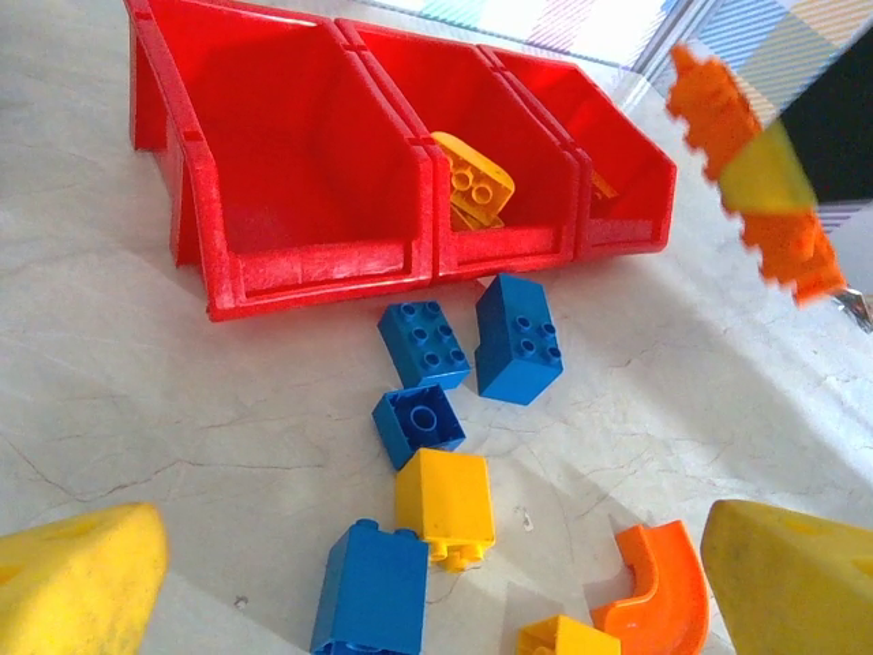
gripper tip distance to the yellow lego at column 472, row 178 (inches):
11.2
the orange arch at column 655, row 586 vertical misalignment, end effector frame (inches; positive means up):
-5.7
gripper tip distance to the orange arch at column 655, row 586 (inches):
8.1
